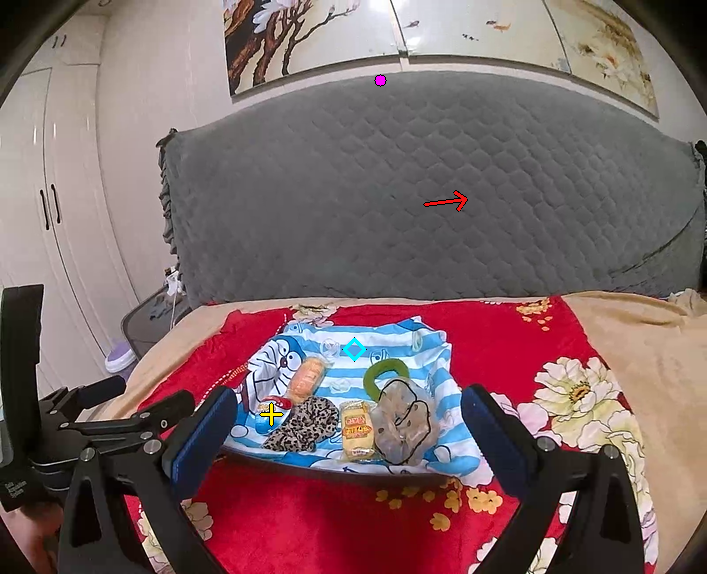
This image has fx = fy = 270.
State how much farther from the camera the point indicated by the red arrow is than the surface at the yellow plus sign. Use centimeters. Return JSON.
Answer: {"result_cm": 21.6}
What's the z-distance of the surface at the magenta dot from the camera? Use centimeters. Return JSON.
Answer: {"result_cm": 51.0}
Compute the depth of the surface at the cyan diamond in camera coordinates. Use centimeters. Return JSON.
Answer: {"result_cm": 45.9}
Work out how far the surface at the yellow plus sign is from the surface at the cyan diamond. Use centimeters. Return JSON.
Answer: {"result_cm": 18.1}
